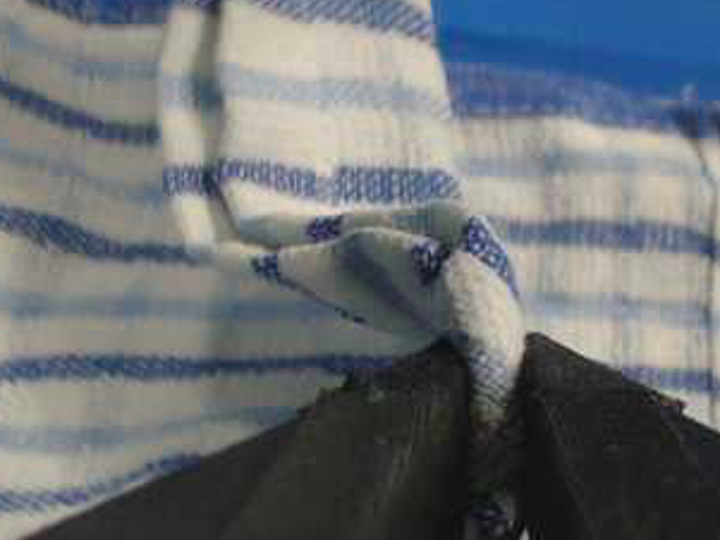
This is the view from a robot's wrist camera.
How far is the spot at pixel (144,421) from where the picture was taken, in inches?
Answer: 9.2 in
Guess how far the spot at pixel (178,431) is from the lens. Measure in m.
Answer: 0.232 m
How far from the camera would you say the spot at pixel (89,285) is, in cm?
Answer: 24.5 cm
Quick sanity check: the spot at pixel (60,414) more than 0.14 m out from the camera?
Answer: Yes
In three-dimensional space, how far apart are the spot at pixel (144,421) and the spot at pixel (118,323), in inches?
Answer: 0.7 in
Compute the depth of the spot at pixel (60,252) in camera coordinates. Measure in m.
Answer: 0.248 m
